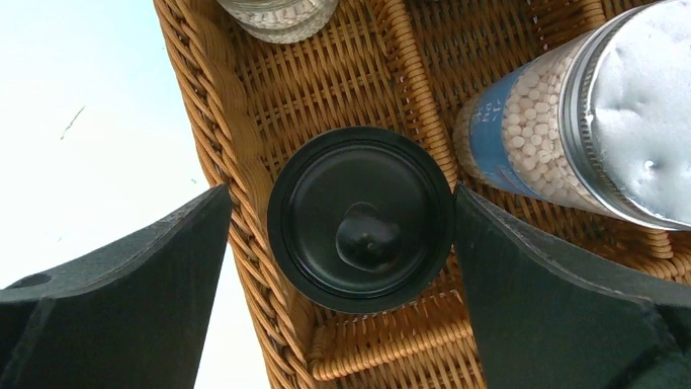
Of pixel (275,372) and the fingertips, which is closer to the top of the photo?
The fingertips
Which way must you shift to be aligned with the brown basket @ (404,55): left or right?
Right
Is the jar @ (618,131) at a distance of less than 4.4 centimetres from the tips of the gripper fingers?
No
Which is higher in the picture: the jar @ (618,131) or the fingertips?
The jar @ (618,131)
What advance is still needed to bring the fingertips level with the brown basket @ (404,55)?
~78 millimetres
